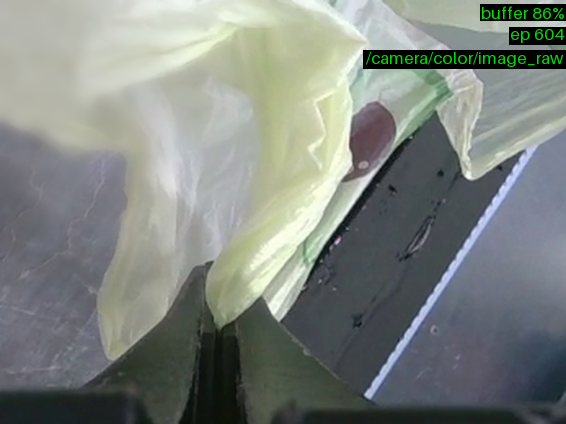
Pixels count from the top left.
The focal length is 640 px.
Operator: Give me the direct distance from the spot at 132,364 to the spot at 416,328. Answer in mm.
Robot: about 439 millimetres
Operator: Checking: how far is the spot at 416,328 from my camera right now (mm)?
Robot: about 504 millimetres
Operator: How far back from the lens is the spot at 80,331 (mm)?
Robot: about 319 millimetres
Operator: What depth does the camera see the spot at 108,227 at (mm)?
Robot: about 314 millimetres
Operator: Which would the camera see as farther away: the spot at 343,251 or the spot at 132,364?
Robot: the spot at 343,251
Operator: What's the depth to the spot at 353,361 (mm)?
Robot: about 463 millimetres
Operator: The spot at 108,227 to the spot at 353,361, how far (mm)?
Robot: about 225 millimetres
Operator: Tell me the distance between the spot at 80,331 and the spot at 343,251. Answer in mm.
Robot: about 184 millimetres
